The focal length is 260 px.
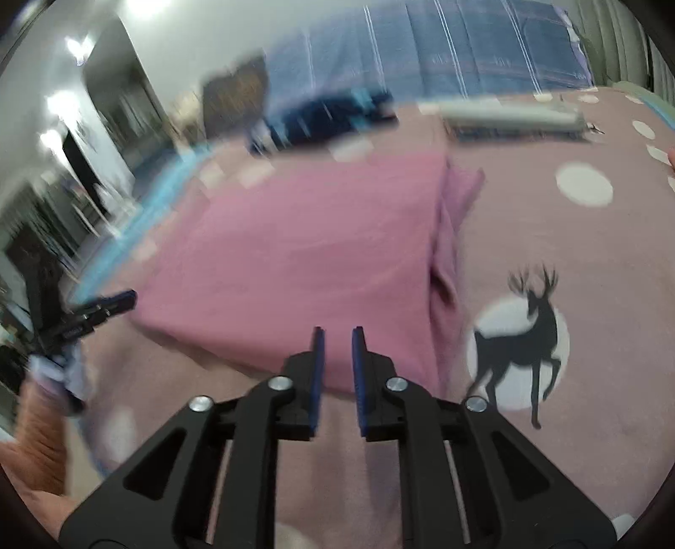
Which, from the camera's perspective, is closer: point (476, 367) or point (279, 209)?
point (476, 367)

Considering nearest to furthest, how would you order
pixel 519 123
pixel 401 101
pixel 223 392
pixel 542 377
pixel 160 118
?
1. pixel 542 377
2. pixel 223 392
3. pixel 519 123
4. pixel 401 101
5. pixel 160 118

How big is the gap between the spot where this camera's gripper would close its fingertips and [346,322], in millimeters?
39

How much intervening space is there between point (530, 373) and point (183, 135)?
1688 millimetres

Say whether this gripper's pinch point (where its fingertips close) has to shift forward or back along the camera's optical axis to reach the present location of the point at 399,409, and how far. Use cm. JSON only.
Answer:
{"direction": "back", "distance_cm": 5.9}

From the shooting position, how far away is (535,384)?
10.2 cm

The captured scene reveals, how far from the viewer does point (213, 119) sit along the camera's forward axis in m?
1.135

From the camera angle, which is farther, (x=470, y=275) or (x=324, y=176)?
(x=324, y=176)

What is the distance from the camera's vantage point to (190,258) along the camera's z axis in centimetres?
31.7

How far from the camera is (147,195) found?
2.522ft

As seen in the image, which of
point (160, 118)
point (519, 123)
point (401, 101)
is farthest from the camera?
point (160, 118)

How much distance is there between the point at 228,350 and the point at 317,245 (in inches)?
4.74

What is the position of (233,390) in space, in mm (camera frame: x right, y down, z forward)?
(-75, 87, 160)

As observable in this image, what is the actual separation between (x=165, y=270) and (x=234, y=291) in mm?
187

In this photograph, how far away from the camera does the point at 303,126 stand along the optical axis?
40.4 centimetres

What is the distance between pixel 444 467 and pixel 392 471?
0.080 meters

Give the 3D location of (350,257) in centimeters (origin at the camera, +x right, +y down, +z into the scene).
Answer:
(1.0, -0.8, 21.4)

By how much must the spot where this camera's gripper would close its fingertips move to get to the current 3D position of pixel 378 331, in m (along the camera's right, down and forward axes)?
(0.024, 0.003, 0.026)

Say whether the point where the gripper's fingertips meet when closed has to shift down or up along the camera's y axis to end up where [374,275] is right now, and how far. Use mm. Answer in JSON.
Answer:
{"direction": "up", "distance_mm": 31}

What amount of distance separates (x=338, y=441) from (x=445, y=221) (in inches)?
6.61

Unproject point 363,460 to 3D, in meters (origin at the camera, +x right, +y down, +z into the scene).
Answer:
(0.013, 0.101, 0.108)

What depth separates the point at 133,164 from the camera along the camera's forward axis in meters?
2.438

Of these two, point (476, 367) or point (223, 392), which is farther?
point (223, 392)

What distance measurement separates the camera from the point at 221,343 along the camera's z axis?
0.604 feet

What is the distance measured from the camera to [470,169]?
0.242 meters

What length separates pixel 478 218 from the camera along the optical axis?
0.197m

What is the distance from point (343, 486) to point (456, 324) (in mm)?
114
